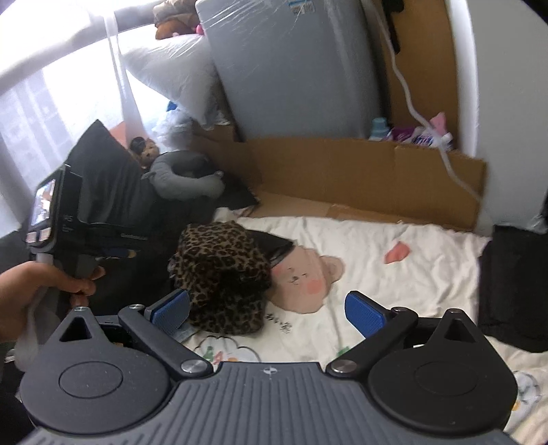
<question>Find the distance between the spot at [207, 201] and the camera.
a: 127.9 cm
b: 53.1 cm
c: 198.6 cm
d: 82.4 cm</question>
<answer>d</answer>
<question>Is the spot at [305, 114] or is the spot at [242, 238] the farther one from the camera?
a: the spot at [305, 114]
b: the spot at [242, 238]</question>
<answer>a</answer>
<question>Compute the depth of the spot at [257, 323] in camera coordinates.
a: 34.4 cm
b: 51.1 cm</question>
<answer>b</answer>
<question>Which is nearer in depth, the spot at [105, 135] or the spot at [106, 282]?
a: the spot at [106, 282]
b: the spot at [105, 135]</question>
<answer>a</answer>
